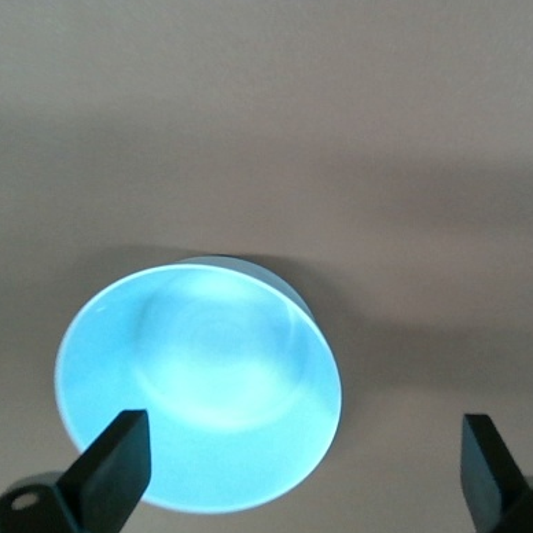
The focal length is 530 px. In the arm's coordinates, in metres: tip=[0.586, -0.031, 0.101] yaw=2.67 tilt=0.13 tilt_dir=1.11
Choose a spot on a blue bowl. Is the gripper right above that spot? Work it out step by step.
Blue bowl: pixel (206, 342)
Spot straight below the gripper: (320, 303)
Gap right in the picture ≈ -0.057 m
Gap up in the picture ≈ -0.019 m
Picture right, in the arm's axes = (cos(yaw), sin(yaw)) = (cos(2.67), sin(2.67)) = (-0.891, 0.454)
Picture up, in the arm's axes = (-sin(yaw), cos(yaw)) = (-0.454, -0.891)
Move = gap right * picture right + gap up * picture up = -0.057 * (-0.891, 0.454) + (-0.019) * (-0.454, -0.891) = (0.059, -0.009) m
Goal = tip + move = (0.586, -0.031) + (0.059, -0.009) = (0.645, -0.040) m
Distance to move = sqrt(0.059^2 + (-0.009)^2) = 0.060 m
Lined up (within 0.02 m)? 0.060 >= 0.02, so no
